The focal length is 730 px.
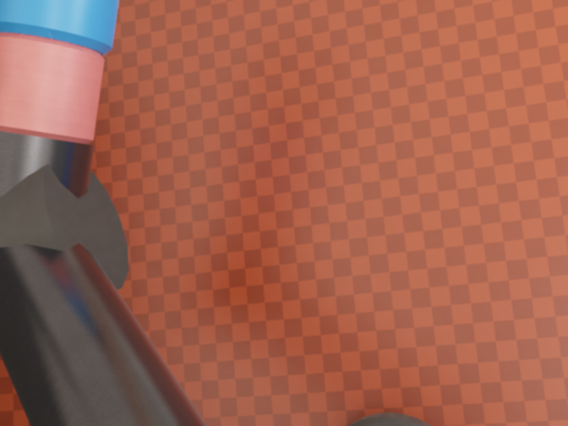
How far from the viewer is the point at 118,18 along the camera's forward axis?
0.705 meters

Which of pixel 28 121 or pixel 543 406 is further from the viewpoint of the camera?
pixel 543 406

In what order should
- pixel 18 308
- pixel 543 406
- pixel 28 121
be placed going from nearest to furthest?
1. pixel 18 308
2. pixel 28 121
3. pixel 543 406

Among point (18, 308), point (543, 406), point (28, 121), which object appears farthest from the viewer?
point (543, 406)

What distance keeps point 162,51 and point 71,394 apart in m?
0.436

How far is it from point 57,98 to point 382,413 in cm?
34.5

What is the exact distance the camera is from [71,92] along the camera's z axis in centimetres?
41.9

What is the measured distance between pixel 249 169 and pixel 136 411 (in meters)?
0.362

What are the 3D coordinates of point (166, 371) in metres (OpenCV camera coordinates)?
(-0.056, 0.076, 0.348)

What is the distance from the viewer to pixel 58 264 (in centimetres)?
38.5

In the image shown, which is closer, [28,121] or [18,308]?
[18,308]

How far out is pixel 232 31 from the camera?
2.203 feet

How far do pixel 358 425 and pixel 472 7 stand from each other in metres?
0.356

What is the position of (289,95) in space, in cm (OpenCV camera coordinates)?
(0.5, -10.4, 64.8)

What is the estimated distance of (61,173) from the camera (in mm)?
420

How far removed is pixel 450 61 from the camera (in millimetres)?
615

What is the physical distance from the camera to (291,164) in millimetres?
638

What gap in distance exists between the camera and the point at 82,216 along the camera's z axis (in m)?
0.431

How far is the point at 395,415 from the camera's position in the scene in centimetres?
56.7

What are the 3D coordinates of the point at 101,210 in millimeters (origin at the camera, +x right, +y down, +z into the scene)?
(-115, -2, 458)

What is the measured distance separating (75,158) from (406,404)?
1.073 ft

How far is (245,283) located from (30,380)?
30.8cm
